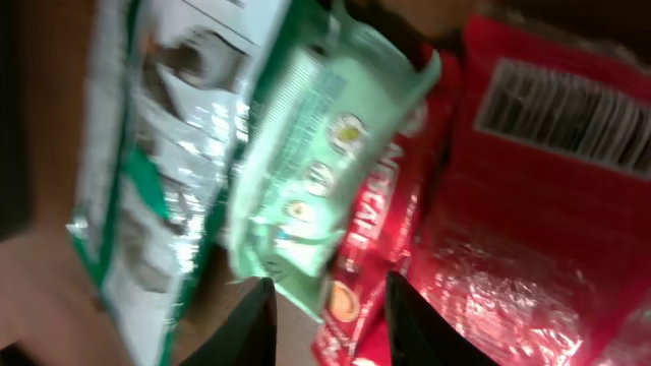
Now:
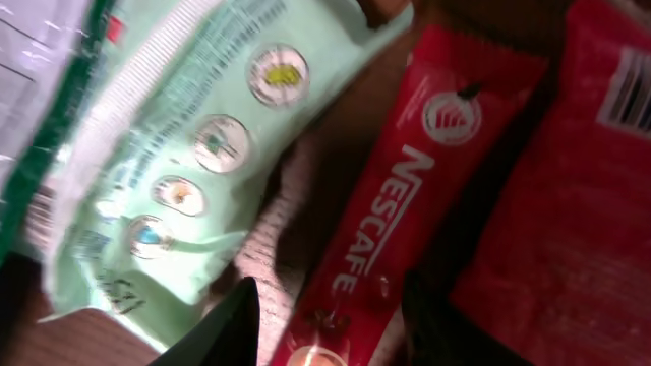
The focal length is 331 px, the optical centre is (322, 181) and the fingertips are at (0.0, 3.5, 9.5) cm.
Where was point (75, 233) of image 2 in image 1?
[244, 236]
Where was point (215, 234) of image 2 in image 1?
[322, 233]
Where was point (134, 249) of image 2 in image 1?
[275, 243]
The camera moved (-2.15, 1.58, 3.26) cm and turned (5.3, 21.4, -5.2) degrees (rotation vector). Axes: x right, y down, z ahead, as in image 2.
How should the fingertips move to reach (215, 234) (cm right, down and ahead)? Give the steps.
Same point in image 1: (322, 233)
Lens distortion: small
Without the rotation = (322, 233) rotated by (-5.3, -21.4, 5.2) degrees = (184, 264)
Parallax in x = 184 - 215 = -31 px
Pixels from centre = 184 - 322 = -138 px
Depth = (focal length * move right - pixels from centre * move ahead) / parallax = (331 * (-2.15) - (-138) * 3.26) / (-31) = (-711.65 - (-449.88)) / (-31) = -261.77 / (-31) = 8.4 cm
Right of the camera = (x - centre x) * depth / focal length = (215 - 322) * 8.4 / 331 = -2.7 cm
Down from the camera = (y - centre y) * depth / focal length = (234 - 181) * 8.4 / 331 = 1.3 cm
From the fingertips = (right, down, depth) - fingertips = (-2.7, 1.3, 8.4) - (0.0, 3.5, 9.5) = (-2.7, -2.2, -1.1) cm
Between the fingers? no
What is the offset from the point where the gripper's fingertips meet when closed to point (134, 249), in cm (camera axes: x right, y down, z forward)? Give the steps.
Same point in image 1: (275, 243)
Lens distortion: small
Without the rotation = (275, 243) rotated by (-5.3, -21.4, 5.2) degrees = (124, 275)
Parallax in y = 275 - 249 = 26 px
Pixels from centre = 275 - 181 = 94 px
Depth = (focal length * move down - pixels from centre * move ahead) / parallax = (331 * 1.58 - 94 * 3.26) / 26 = (522.98 - 306.44) / 26 = 216.54 / 26 = 8.3 cm
Right of the camera = (x - centre x) * depth / focal length = (134 - 322) * 8.3 / 331 = -4.7 cm
Down from the camera = (y - centre y) * depth / focal length = (249 - 181) * 8.3 / 331 = 1.7 cm
From the fingertips = (right, down, depth) - fingertips = (-4.7, 1.7, 8.3) - (0.0, 3.5, 9.5) = (-4.7, -1.8, -1.2) cm
Between the fingers? no
